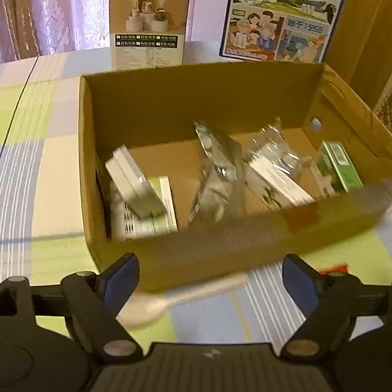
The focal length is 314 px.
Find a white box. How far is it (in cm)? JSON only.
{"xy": [133, 185], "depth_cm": 28.6}
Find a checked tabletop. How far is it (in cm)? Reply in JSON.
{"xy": [8, 150], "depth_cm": 39.6}
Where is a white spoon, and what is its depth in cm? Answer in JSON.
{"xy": [175, 300], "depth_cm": 30.2}
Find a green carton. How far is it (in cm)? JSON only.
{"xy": [341, 165], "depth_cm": 38.1}
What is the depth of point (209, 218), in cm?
31.5
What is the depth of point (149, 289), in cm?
29.1
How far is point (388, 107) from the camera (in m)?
0.915
